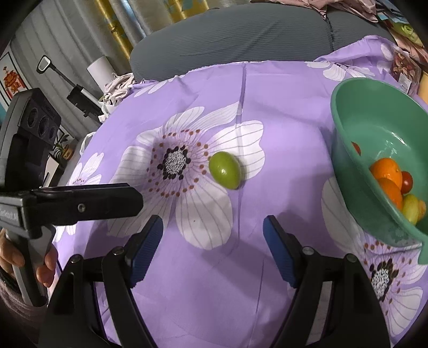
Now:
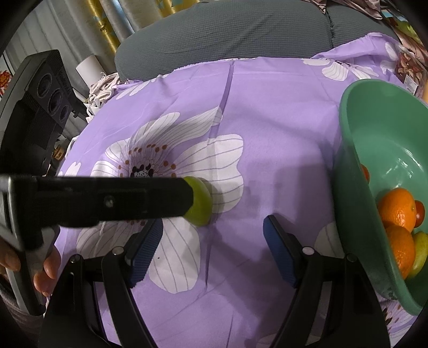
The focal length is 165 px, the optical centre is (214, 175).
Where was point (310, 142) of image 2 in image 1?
[313, 128]
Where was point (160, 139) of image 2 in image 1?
[193, 125]
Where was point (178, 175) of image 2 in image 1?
[210, 153]
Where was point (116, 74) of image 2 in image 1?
[131, 74]
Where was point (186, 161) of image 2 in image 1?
[217, 141]
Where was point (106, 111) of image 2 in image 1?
[125, 107]
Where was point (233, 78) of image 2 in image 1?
[247, 79]
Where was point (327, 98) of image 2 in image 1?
[327, 95]
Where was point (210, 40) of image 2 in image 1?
[223, 44]
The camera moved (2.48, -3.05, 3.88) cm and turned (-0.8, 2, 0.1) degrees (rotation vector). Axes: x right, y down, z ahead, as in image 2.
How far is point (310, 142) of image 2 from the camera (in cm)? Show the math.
Same point in image 1: (313, 128)
Lens distortion: too large to triangulate
Estimated depth: about 12.1 cm
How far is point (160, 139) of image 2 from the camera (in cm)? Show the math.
Same point in image 1: (193, 125)
Lens distortion: small
Without the rotation = (193, 125) rotated by (0.8, -2, -0.1) degrees = (187, 122)
Disparity in x = 187 - 160 = 27 px
Pixels from centre = 187 - 214 = -27 px
Depth = (focal length * move right - pixels from centre * move ahead) / disparity = (165 * 2.48 - (-27) * 3.88) / 27 = (409.2 - (-104.76)) / 27 = 513.96 / 27 = 19.0 cm
